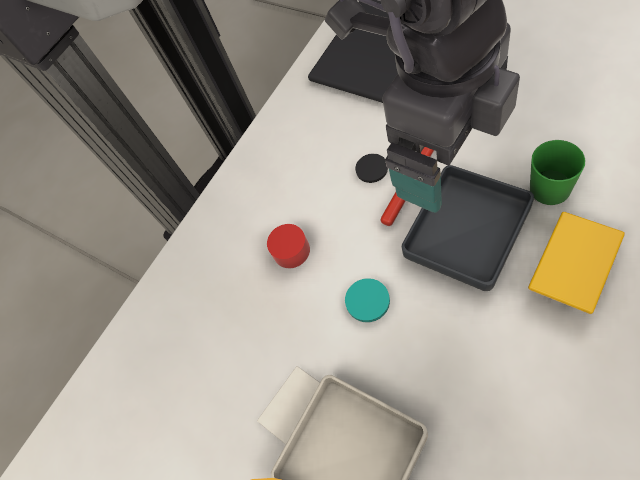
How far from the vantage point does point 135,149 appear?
1051 millimetres

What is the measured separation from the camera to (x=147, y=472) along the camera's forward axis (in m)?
0.666

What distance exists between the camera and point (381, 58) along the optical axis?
2.856 ft

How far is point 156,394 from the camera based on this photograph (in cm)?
70.9

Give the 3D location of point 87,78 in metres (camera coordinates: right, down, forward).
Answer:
(-0.375, -0.261, 0.904)

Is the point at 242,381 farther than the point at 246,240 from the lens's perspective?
No

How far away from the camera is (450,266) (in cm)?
69.7

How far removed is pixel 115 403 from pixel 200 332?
0.451ft

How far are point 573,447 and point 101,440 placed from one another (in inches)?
21.61

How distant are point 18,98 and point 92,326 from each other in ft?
3.598

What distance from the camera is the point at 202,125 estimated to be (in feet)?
4.449

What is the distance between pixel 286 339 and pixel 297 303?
49mm

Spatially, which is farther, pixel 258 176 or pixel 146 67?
pixel 146 67

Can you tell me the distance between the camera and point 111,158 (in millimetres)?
1077

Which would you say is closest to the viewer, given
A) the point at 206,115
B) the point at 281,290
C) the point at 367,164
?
the point at 281,290

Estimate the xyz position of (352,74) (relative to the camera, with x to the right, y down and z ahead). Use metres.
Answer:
(0.050, -0.256, 0.868)

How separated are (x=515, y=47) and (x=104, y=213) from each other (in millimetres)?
1417

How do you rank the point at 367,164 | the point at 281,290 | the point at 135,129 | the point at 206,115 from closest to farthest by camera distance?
the point at 281,290
the point at 367,164
the point at 135,129
the point at 206,115

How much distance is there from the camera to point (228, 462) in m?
0.652

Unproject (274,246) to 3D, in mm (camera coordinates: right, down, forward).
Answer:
(-60, 9, 737)

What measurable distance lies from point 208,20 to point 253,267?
22.84 inches

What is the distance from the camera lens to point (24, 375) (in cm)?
161.5

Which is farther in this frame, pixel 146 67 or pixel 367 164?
pixel 146 67
